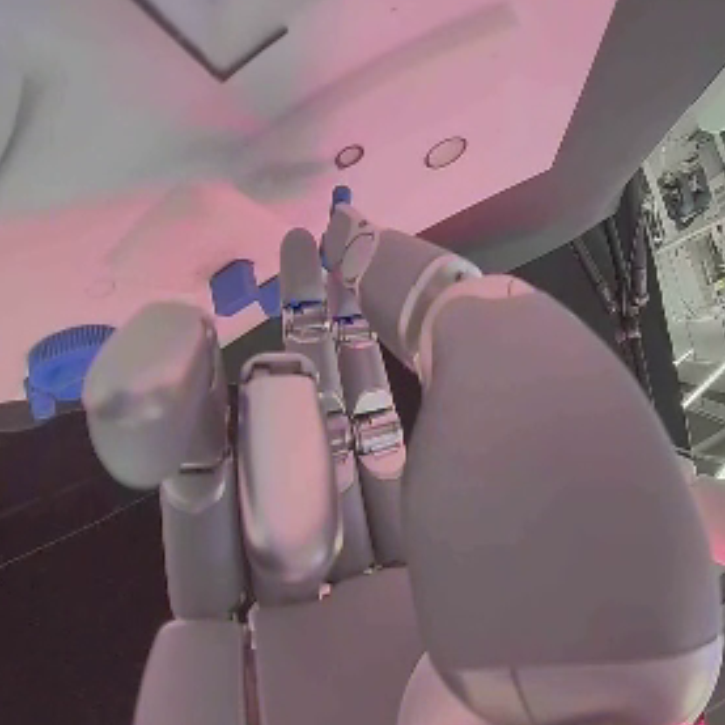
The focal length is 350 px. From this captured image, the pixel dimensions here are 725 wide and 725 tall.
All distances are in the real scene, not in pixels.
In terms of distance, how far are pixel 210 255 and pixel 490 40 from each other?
0.460 ft

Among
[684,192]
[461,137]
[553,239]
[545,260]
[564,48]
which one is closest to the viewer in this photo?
[564,48]

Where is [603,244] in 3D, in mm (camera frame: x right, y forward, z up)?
(480, 582, 195)

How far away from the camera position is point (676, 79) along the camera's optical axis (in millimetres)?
137

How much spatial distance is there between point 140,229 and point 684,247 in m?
3.779

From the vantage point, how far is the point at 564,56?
110 millimetres

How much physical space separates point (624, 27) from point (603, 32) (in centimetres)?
1.2

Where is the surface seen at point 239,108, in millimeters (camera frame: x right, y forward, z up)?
(-39, 94, 60)

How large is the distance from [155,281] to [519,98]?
0.603 feet

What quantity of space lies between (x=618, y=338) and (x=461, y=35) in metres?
0.658

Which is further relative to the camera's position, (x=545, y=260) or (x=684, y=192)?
(x=684, y=192)

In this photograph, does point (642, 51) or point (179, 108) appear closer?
point (179, 108)

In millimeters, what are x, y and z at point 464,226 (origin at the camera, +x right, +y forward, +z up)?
(85, 281, 94)

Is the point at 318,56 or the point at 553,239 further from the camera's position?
the point at 553,239

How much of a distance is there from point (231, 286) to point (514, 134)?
0.162 m

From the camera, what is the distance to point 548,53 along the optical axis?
0.355 feet

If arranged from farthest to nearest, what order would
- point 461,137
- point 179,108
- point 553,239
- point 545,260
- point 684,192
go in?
point 684,192, point 545,260, point 553,239, point 461,137, point 179,108

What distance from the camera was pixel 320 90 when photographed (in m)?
0.099

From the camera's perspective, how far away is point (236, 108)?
9.4cm

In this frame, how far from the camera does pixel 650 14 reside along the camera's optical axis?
0.088 metres

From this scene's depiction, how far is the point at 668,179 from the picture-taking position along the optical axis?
230.3 centimetres

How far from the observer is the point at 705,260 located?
206.9 cm

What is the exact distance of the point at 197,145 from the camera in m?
0.100
